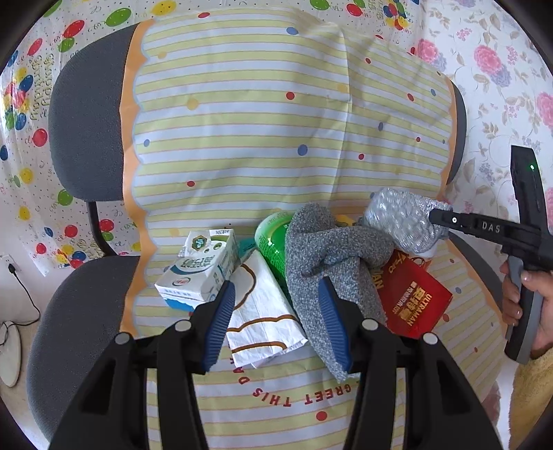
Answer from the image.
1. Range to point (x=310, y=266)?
Approximately 17.3 cm.
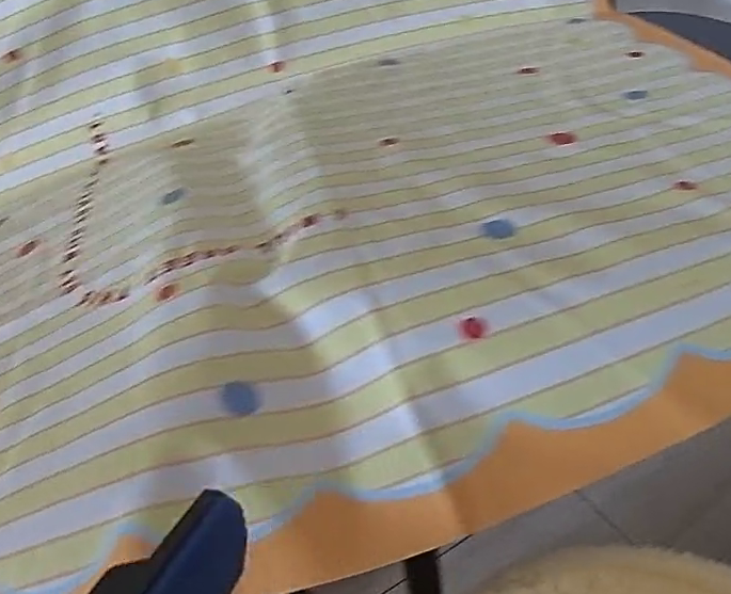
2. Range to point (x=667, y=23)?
Approximately 46.7 cm.
